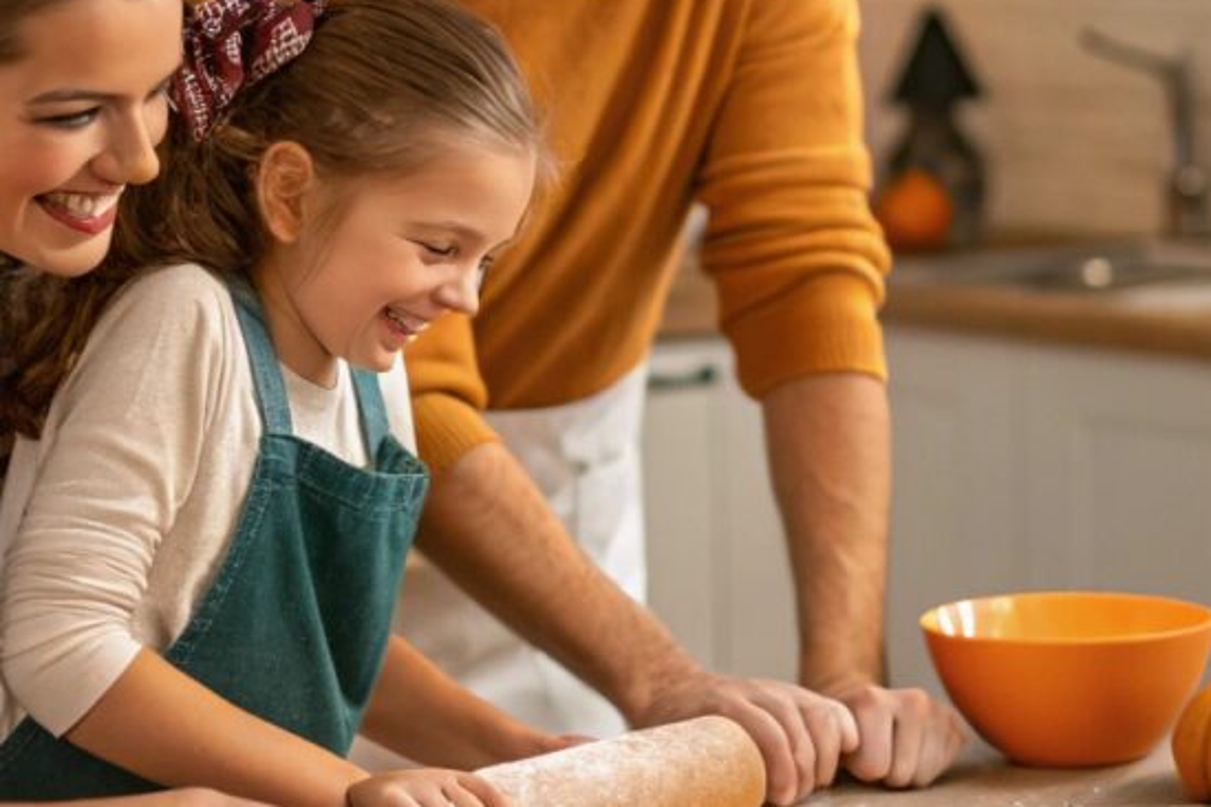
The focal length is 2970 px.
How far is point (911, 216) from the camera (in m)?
4.348
